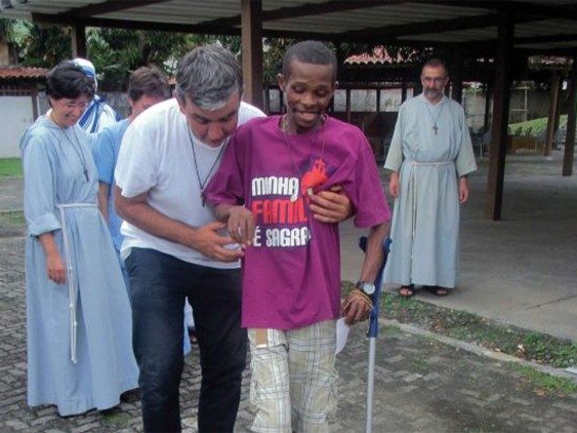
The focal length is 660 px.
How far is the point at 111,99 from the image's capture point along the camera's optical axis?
2071 centimetres

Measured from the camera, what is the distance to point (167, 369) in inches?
94.8

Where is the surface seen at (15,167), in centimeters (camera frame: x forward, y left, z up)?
(1903, 792, 142)

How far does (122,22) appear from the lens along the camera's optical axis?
838 centimetres

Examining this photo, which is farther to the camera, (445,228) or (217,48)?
(445,228)

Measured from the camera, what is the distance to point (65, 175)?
3.24 metres

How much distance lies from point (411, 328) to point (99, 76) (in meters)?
18.0

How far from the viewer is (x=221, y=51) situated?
2205mm

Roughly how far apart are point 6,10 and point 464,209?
257 inches

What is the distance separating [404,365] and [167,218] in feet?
7.32

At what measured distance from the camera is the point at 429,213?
5.18 metres

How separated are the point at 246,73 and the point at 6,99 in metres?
18.9

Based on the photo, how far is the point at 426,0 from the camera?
7.21 metres

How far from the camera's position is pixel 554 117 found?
18754mm

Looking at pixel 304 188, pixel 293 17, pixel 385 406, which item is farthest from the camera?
pixel 293 17

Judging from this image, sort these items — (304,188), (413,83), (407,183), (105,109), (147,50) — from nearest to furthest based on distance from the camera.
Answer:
(304,188) < (105,109) < (407,183) < (413,83) < (147,50)

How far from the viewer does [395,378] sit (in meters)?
3.86

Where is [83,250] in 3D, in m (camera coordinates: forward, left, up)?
(3.32, 1.03, -0.17)

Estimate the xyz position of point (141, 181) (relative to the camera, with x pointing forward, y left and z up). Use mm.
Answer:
(2296, 511, 123)

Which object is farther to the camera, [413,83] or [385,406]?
[413,83]

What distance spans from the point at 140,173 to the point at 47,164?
1.10 m

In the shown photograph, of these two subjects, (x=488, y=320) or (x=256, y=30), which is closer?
(x=488, y=320)

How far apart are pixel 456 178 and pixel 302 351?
10.9 ft
